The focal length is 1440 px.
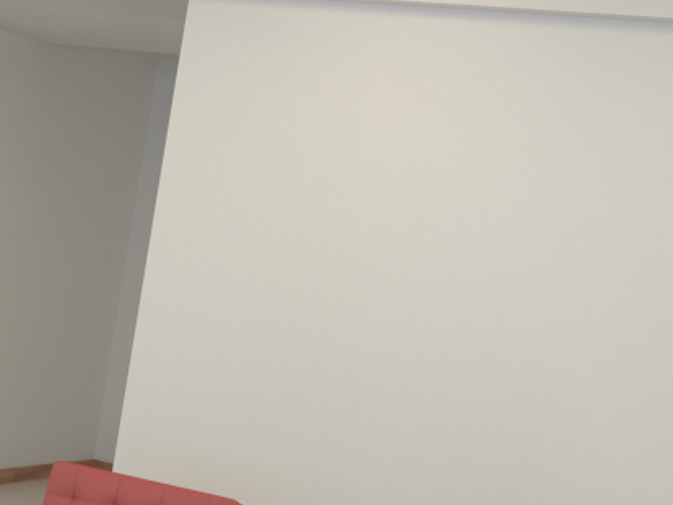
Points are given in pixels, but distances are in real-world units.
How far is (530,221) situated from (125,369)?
4995 millimetres

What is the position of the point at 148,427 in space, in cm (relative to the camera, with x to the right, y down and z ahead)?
(-81, 76, 622)

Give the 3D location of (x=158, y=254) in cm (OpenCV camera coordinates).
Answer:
(-78, 1, 627)

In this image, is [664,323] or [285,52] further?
[285,52]

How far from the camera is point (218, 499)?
15.9 feet

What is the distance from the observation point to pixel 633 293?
220 inches

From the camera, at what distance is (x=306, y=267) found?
6.04 meters

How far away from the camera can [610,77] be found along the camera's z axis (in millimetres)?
5681

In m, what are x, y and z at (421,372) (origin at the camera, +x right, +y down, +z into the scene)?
(0.33, 0.48, 5.84)

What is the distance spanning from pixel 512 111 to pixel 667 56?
612 mm

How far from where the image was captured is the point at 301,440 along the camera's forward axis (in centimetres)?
599

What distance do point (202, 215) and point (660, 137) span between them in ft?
6.29

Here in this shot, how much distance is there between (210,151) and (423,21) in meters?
1.07

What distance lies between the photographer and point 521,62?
580 centimetres

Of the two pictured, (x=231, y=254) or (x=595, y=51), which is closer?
(x=595, y=51)

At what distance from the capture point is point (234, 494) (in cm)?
607

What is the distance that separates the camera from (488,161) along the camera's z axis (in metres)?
5.81

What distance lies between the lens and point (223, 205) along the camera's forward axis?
6.18 metres

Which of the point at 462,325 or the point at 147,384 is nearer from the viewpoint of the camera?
the point at 462,325

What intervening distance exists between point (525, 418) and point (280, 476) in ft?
3.43

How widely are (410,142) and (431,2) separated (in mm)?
570
